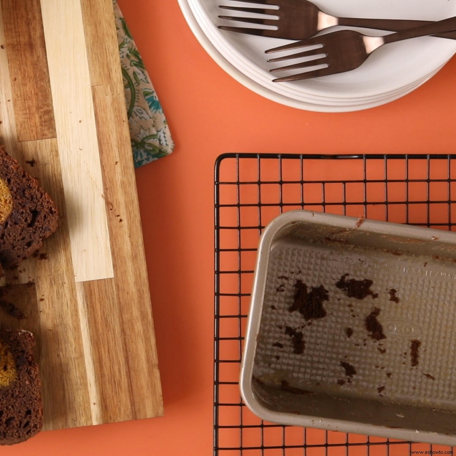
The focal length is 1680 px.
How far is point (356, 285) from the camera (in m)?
1.122
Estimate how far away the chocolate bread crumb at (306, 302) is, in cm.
111.9
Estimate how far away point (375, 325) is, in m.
1.121
